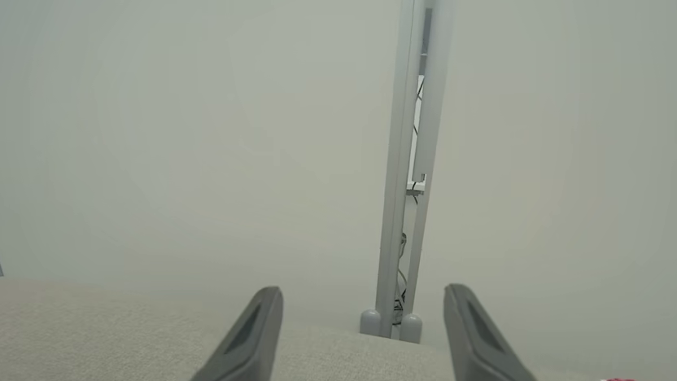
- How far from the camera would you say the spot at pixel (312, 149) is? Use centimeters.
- 71.0 cm
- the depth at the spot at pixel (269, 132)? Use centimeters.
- 72.6 cm
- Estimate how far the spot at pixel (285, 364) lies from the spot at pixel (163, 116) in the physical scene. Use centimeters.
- 57.4 cm
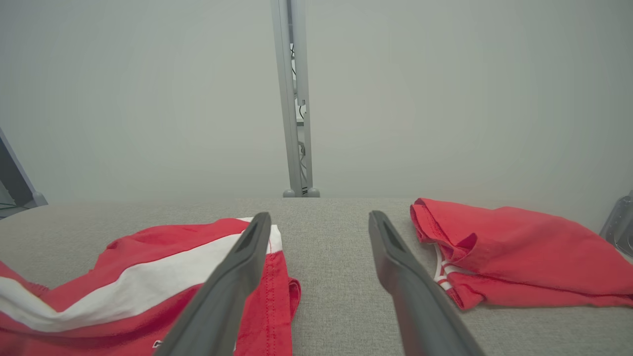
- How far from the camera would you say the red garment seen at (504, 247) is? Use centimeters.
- 22.0 cm
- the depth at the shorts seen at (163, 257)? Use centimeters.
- 20.8 cm
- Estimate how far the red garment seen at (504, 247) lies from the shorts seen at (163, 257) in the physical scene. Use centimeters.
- 30.5 cm
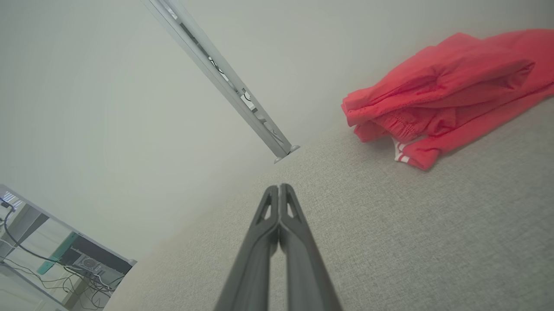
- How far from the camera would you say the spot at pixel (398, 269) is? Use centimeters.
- 16.6 cm
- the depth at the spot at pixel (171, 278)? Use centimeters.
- 40.8 cm
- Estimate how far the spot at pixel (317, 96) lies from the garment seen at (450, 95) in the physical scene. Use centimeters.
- 51.7 cm
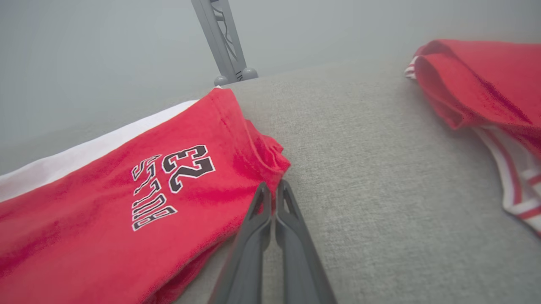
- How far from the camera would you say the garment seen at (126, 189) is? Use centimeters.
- 13.9 cm
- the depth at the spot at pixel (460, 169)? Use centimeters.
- 11.8 cm
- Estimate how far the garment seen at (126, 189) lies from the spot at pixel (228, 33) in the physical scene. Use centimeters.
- 45.9 cm
